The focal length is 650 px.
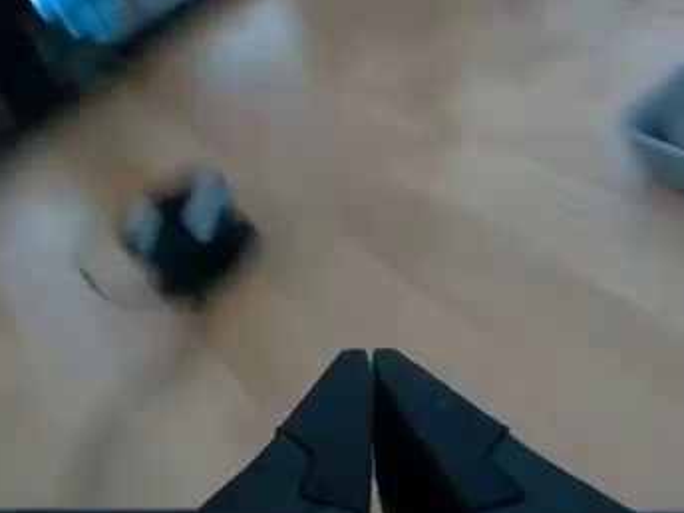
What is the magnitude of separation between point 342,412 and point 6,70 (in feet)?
1.994

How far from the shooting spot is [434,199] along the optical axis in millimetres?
327

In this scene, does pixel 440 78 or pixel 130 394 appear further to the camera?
pixel 440 78

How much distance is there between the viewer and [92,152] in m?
0.520

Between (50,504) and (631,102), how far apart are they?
0.334 meters

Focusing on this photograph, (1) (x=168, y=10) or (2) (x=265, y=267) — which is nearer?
(2) (x=265, y=267)

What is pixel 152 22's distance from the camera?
631mm

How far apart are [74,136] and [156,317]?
0.928 feet

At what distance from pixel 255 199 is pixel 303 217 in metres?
0.044

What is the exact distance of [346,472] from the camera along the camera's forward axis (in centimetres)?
6.4

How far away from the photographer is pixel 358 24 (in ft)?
1.596

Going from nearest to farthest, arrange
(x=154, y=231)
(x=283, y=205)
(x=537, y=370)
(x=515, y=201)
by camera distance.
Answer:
(x=537, y=370) < (x=515, y=201) < (x=154, y=231) < (x=283, y=205)

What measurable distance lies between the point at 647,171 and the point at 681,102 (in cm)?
3.1

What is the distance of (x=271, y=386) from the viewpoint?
0.285 meters

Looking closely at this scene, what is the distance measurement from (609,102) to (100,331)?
0.295m

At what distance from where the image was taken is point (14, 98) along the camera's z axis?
23.09 inches

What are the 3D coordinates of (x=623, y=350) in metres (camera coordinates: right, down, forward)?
(0.100, 0.034, 0.235)

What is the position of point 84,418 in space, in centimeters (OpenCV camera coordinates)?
(-13.0, 8.1, 31.7)

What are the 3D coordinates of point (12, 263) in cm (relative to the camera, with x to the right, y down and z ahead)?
(-23.5, 0.5, 44.8)

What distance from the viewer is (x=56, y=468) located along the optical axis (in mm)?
301

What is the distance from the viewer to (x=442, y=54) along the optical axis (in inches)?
16.33

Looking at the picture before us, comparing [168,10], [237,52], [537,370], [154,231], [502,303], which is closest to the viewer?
[537,370]

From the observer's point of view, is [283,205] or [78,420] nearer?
[78,420]
